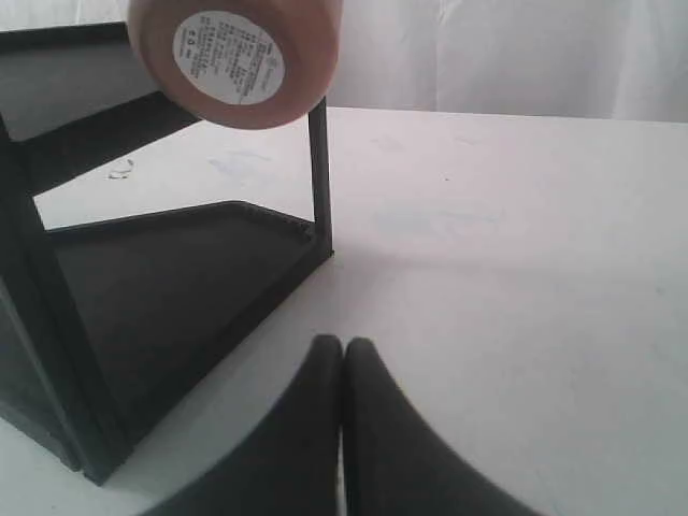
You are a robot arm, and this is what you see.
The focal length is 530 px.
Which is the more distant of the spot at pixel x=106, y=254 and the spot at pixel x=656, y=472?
Depth comparison of the spot at pixel x=106, y=254 and the spot at pixel x=656, y=472: the farther is the spot at pixel x=106, y=254.
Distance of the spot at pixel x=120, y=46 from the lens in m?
From the viewpoint of this photo, the spot at pixel x=120, y=46 is 0.348 m away.
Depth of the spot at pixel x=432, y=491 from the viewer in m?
Relative to the camera, the spot at pixel x=432, y=491 sits at a depth of 0.064 m.
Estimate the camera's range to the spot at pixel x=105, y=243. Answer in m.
The camera sees the spot at pixel x=105, y=243 at a depth of 0.443 m.
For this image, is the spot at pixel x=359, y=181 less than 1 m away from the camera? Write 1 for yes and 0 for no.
1
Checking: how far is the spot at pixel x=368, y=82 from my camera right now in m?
The depth at the spot at pixel x=368, y=82 is 0.804 m.
